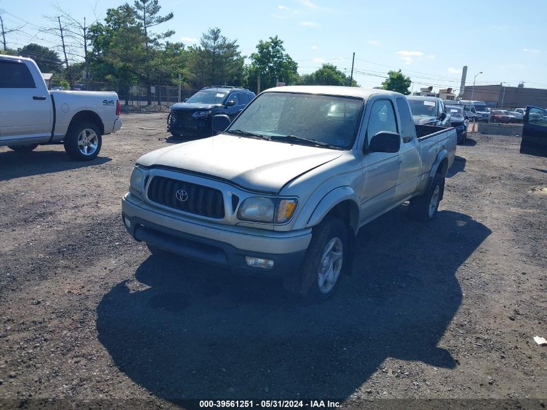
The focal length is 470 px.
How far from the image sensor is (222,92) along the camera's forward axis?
52.2ft

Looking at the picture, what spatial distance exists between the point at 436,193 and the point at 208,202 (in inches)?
190

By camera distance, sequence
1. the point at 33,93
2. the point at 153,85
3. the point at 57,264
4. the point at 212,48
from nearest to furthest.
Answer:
the point at 57,264 < the point at 33,93 < the point at 153,85 < the point at 212,48

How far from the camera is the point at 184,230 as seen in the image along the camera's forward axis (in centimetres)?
391

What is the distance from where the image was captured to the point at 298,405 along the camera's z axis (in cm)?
299

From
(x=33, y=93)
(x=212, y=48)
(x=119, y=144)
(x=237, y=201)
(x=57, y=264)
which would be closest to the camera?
(x=237, y=201)

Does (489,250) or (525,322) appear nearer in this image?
(525,322)

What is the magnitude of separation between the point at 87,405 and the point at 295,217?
6.39ft

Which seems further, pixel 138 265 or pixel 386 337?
pixel 138 265

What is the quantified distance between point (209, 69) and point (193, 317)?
156 feet

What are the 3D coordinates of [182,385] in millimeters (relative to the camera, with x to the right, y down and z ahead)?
(-600, 1191, 3096)

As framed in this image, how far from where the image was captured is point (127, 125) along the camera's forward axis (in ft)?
65.4

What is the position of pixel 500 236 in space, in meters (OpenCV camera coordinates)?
(3.41, 0.47, 7.02)

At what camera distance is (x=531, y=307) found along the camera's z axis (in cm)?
469

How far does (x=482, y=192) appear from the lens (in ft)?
33.7

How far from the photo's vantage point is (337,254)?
14.6 ft

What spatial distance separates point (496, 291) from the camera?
502 cm

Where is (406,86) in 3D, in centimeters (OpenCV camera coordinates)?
(2080, -1848, 7294)

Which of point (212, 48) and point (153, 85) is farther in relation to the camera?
point (212, 48)

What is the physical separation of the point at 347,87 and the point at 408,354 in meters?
3.30

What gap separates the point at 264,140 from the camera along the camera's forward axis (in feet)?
16.4

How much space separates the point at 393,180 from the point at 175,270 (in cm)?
268

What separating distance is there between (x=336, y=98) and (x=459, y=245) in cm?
282
